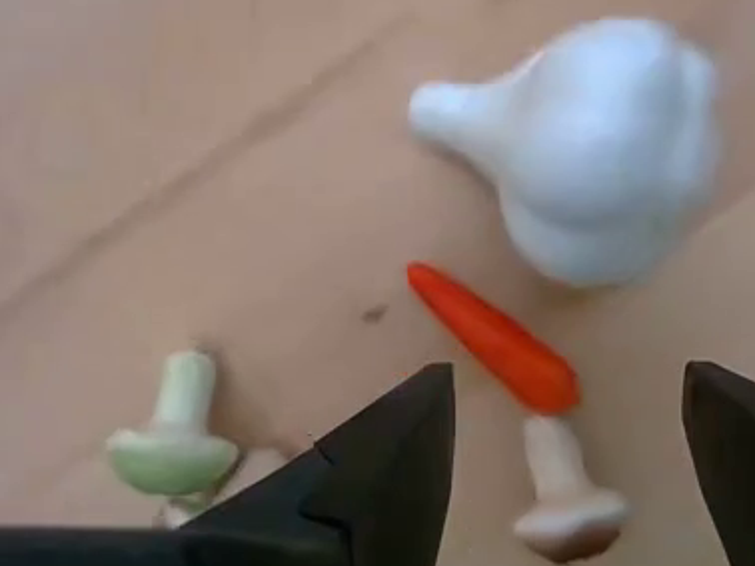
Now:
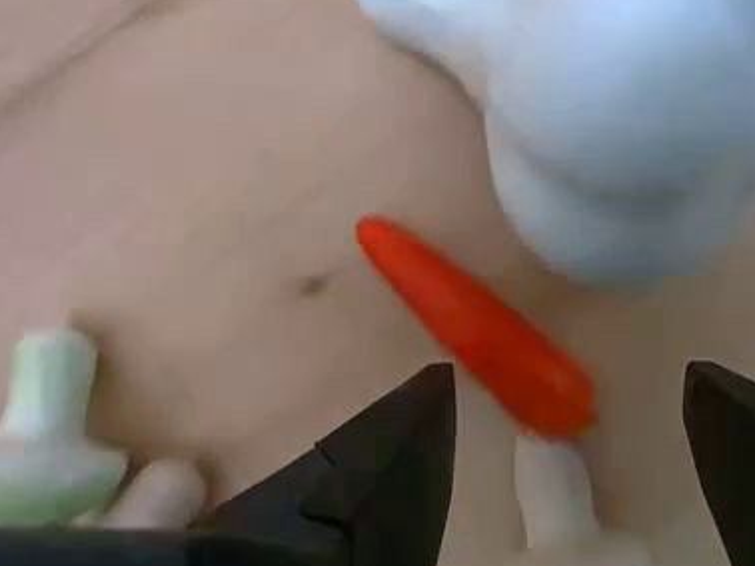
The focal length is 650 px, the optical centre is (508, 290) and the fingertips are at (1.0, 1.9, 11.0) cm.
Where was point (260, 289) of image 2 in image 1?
[335, 317]
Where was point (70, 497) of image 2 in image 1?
[198, 474]
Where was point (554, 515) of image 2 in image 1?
[554, 471]
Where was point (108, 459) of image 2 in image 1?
[225, 446]
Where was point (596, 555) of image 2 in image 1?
[587, 499]
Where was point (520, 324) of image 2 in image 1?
[525, 335]
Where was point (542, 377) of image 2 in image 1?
[542, 373]
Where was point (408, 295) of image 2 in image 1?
[444, 317]
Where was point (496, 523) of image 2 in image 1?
[511, 486]
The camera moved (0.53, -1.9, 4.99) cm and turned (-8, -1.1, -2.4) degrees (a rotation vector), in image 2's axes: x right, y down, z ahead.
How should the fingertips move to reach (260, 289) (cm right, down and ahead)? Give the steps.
Same point in image 1: (335, 317)
Lens distortion: small
With the camera's turn undone = (335, 317) rotated by (8, 1.1, 2.4) degrees = (348, 219)
Parallax in x = 348 - 260 = 88 px
Pixels from centre = 348 - 508 = -160 px
Depth = (focal length * move right - pixels from centre * move ahead) / parallax = (650 * 0.53 - (-160) * 4.99) / 88 = (344.5 - (-798.4)) / 88 = 1142.9 / 88 = 13.0 cm
Right of the camera = (x - centre x) * depth / focal length = (260 - 508) * 13.0 / 650 = -5.0 cm
Down from the camera = (y - centre y) * depth / focal length = (289 - 290) * 13.0 / 650 = 0.0 cm
From the fingertips = (right, down, depth) - fingertips = (-5.0, 0.0, 13.0) - (1.0, 1.9, 11.0) = (-6.0, -1.9, 2.0) cm
Between the fingers? no
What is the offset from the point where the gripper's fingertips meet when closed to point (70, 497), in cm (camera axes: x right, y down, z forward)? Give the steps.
Same point in image 1: (198, 474)
Lens distortion: small
With the camera's turn undone = (198, 474) rotated by (8, 1.1, 2.4) degrees = (216, 366)
Parallax in x = 216 - 70 = 146 px
Pixels from centre = 216 - 508 = -292 px
Depth = (focal length * move right - pixels from centre * move ahead) / parallax = (650 * 0.53 - (-292) * 4.99) / 146 = (344.5 - (-1457.08)) / 146 = 1801.58 / 146 = 12.3 cm
Right of the camera = (x - centre x) * depth / focal length = (70 - 508) * 12.3 / 650 = -8.3 cm
Down from the camera = (y - centre y) * depth / focal length = (497 - 290) * 12.3 / 650 = 3.9 cm
From the fingertips = (right, down, depth) - fingertips = (-8.3, 3.9, 12.3) - (1.0, 1.9, 11.0) = (-9.3, 2.0, 1.3) cm
Between the fingers? no
